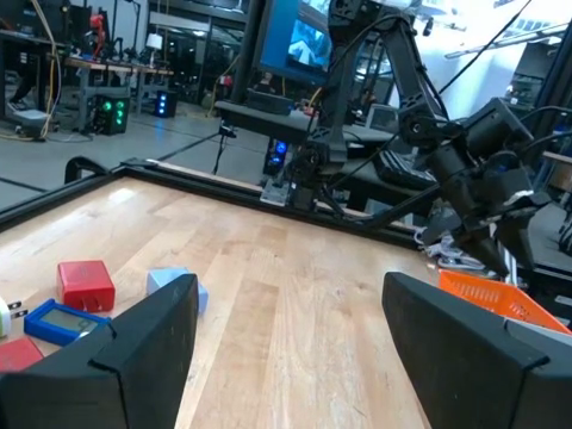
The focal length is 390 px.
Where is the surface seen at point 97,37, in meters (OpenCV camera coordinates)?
(-1.923, -1.802, 3.770)

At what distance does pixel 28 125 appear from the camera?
3508 mm

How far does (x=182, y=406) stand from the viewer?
285 mm

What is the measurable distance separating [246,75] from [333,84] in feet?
1.84

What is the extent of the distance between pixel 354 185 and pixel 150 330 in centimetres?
102.0

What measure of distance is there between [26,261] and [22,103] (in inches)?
166.96

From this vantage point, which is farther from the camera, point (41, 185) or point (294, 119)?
point (41, 185)

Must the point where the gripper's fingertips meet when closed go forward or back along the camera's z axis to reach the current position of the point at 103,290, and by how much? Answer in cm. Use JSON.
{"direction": "forward", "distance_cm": 24.3}

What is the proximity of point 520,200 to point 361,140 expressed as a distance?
722 mm

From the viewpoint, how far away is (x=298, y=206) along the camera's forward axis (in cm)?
77.2

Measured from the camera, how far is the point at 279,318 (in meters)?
0.43

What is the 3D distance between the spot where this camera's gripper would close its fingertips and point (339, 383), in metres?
0.28

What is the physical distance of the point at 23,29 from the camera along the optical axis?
3366mm

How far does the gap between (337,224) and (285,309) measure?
342mm

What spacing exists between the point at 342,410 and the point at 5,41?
14.284 feet

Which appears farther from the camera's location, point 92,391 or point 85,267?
point 85,267

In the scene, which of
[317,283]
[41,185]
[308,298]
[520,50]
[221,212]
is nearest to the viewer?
[308,298]

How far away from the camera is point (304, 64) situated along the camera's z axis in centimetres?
127.1

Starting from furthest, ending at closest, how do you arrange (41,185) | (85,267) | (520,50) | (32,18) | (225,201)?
(520,50)
(32,18)
(41,185)
(225,201)
(85,267)

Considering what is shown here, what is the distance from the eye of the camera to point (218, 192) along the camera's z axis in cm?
76.9

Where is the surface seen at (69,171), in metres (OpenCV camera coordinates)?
(-0.401, -0.081, 0.682)

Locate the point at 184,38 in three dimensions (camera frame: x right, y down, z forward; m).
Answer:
(-1.251, -2.150, 4.635)

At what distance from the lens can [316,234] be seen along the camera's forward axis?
0.72 meters

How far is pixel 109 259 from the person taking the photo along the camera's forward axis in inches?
17.80

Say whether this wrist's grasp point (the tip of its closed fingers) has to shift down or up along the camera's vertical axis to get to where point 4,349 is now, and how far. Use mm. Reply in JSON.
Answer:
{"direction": "down", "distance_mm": 76}

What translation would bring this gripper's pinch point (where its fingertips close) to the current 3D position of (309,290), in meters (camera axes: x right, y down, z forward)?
(0.029, 0.079, 0.399)

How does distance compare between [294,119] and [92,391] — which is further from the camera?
[294,119]
